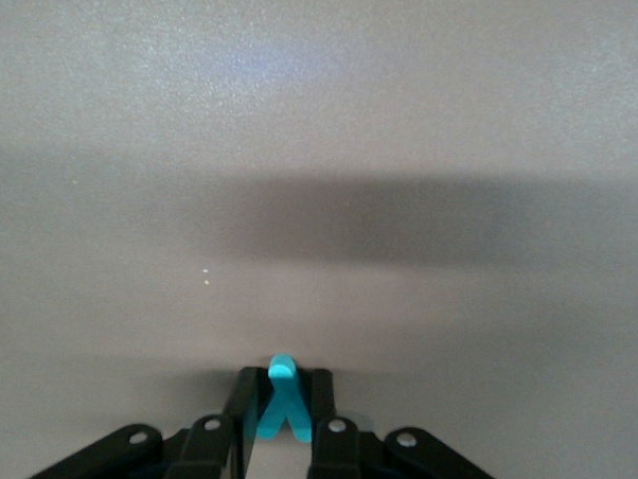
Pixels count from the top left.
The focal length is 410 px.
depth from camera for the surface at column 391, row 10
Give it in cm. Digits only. 12.8
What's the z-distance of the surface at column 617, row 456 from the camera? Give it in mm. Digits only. 164
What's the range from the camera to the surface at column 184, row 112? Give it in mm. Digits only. 135
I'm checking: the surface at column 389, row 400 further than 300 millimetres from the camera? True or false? false
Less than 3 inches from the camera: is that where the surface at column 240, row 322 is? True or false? false
